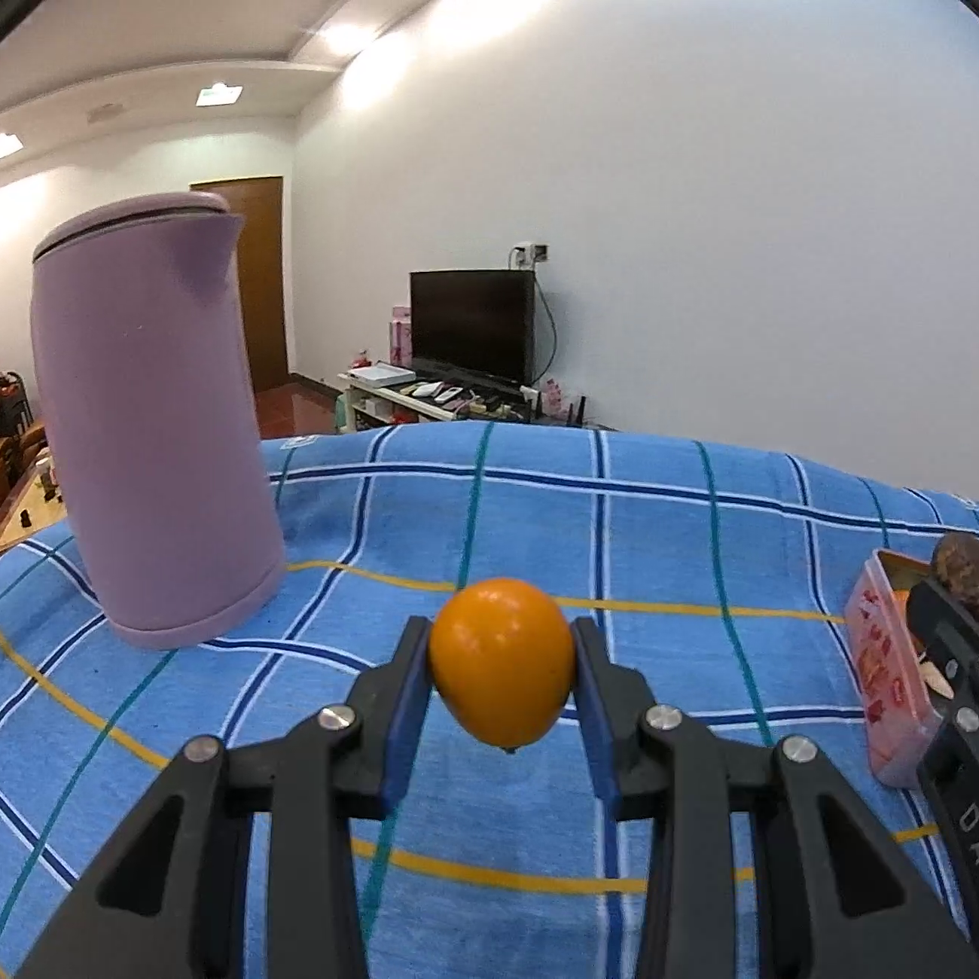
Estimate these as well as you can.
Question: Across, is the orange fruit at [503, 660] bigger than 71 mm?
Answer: nope

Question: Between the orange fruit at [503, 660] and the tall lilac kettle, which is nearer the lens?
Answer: the orange fruit

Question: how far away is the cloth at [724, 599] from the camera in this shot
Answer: 252 mm

